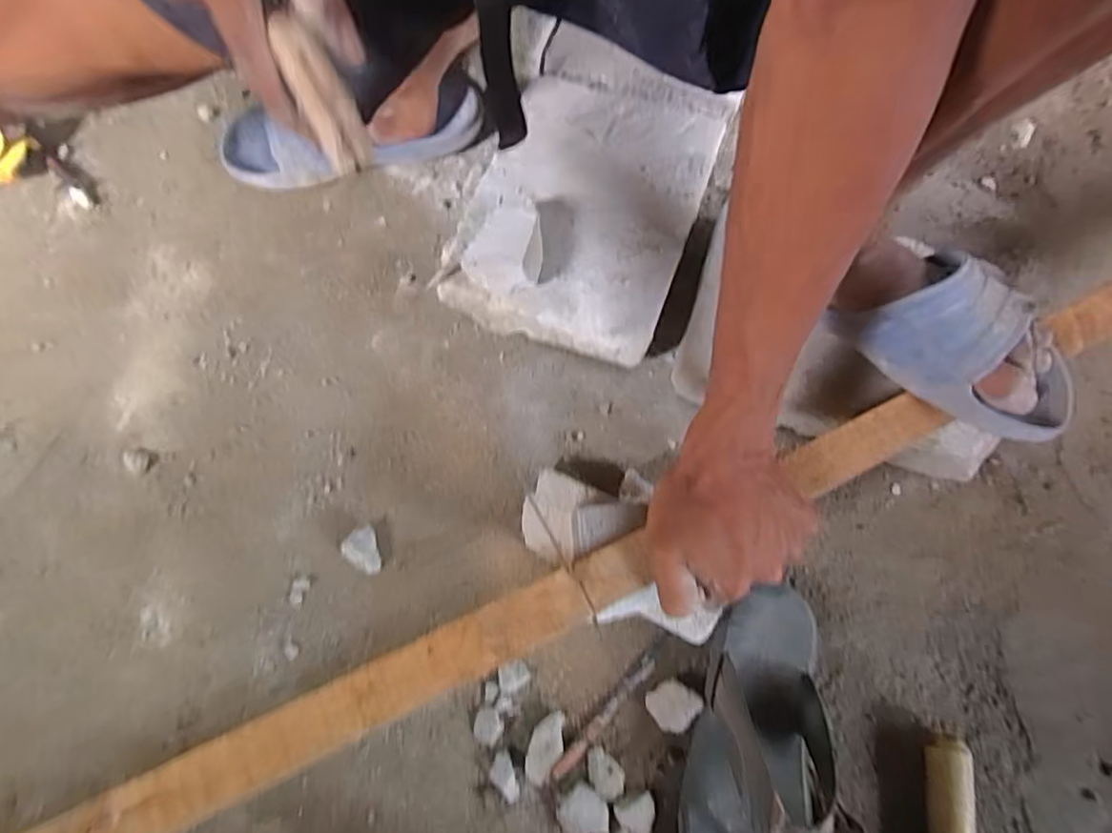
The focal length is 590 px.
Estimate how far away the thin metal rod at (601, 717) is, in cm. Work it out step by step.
Edges: (653, 658), (553, 780)
Real span: about 13.7 cm
Span in the image = sqrt((653 - 553)^2 + (780 - 658)^2) = 158 px
Distance from the camera = focal length * real span / span in the image = 590 * 13.7 / 158 = 51.2 cm
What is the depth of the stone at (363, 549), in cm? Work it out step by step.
Edges: (367, 524), (367, 575)
Real span: about 4.6 cm
Span in the image = 575 - 524 = 51 px
Distance from the camera = focal length * real span / span in the image = 590 * 4.6 / 51 = 53.2 cm
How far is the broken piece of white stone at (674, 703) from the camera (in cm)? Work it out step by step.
Edges: (649, 690), (687, 729)
Real span: about 4.7 cm
Span in the image = sqrt((687 - 649)^2 + (729 - 690)^2) = 54 px
Distance from the camera = focal length * real span / span in the image = 590 * 4.7 / 54 = 51.4 cm
